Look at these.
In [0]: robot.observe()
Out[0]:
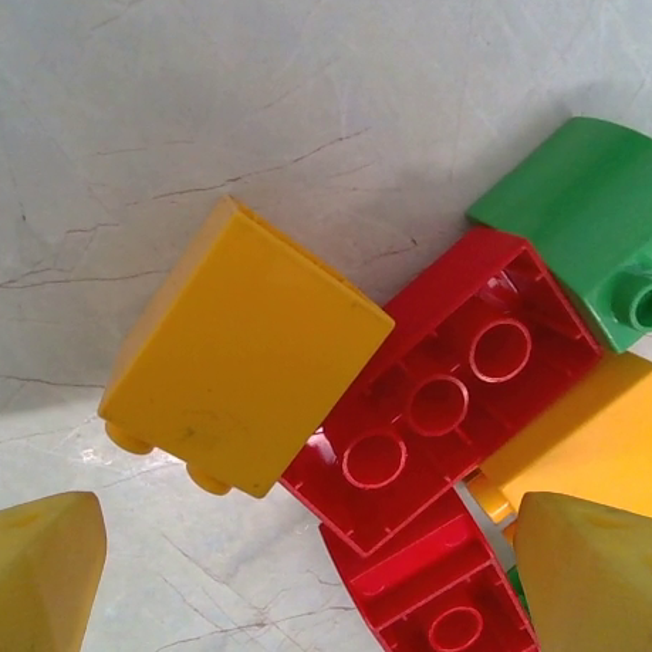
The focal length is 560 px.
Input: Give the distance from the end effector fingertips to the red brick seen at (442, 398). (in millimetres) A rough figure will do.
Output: About 38 millimetres straight-line.
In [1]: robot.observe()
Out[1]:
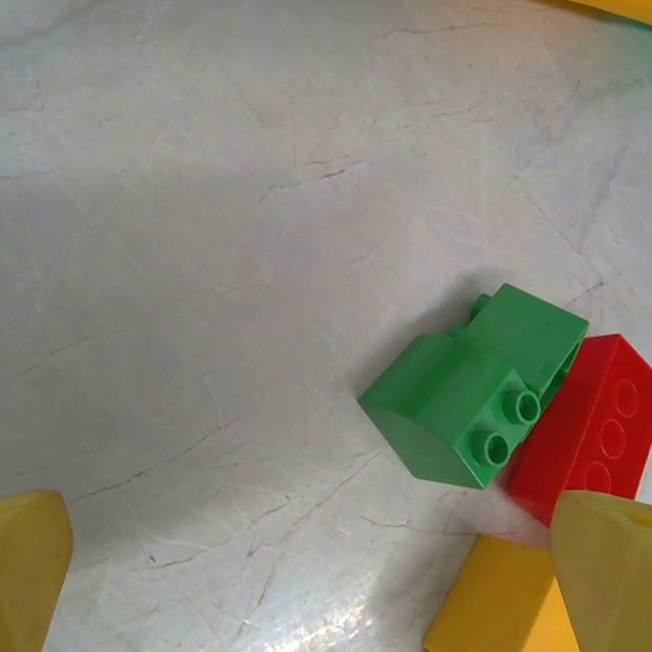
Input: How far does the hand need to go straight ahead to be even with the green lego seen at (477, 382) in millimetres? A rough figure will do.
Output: Estimated 61 millimetres.
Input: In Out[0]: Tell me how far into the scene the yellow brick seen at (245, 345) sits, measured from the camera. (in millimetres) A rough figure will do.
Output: Around 86 millimetres.
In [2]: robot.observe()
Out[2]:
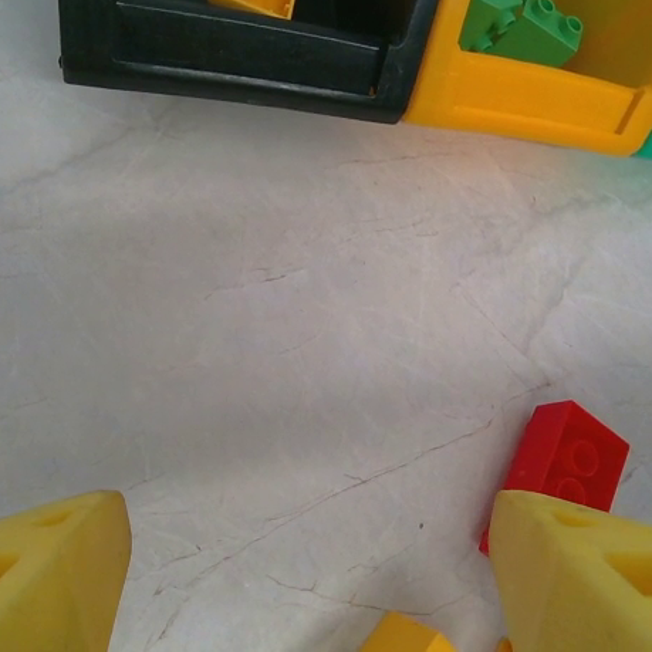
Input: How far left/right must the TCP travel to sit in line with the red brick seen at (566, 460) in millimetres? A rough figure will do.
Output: Roughly 95 millimetres right.
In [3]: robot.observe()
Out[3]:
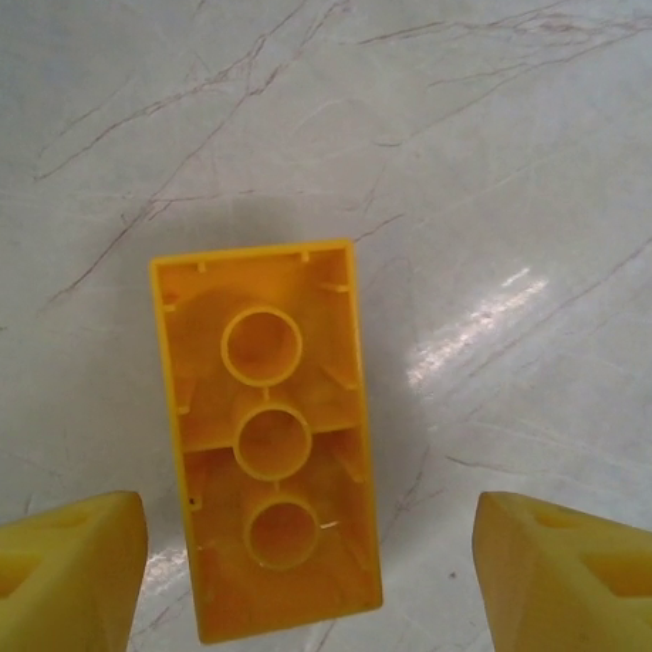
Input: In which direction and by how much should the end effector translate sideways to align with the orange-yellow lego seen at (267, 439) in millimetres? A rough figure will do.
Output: About 7 millimetres left, I think.
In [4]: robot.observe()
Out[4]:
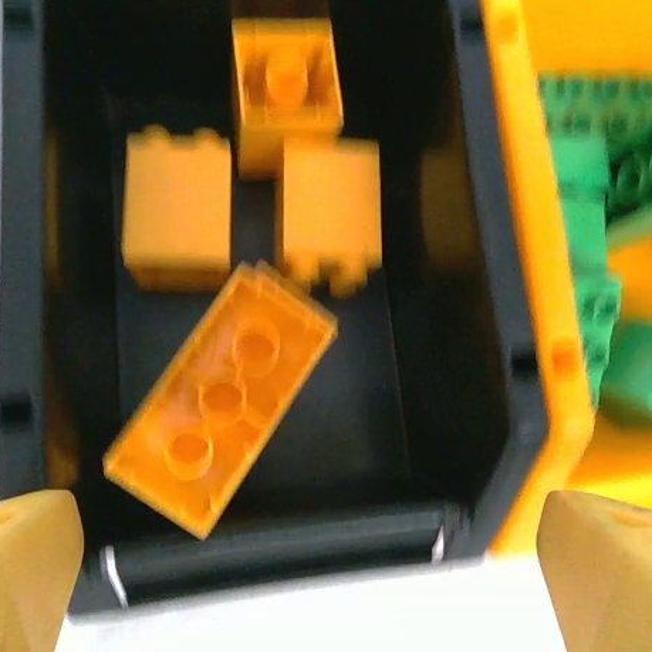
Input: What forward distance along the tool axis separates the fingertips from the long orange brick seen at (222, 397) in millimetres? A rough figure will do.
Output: 59 millimetres or so.
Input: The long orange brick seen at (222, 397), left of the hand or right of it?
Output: Left, judging by the image.
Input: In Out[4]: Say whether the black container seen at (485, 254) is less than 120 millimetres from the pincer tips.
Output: yep
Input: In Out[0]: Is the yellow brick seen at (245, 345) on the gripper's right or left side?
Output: Going by the photo, left.
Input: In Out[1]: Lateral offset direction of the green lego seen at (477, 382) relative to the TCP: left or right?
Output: Right, I think.
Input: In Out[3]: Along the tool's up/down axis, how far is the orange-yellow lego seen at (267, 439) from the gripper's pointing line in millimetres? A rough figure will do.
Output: Offset is 9 millimetres up.
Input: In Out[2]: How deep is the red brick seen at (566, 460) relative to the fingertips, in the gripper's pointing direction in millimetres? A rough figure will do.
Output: Something like 91 millimetres.
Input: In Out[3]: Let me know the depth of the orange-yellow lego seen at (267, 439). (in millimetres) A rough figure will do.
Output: Maybe 98 millimetres.
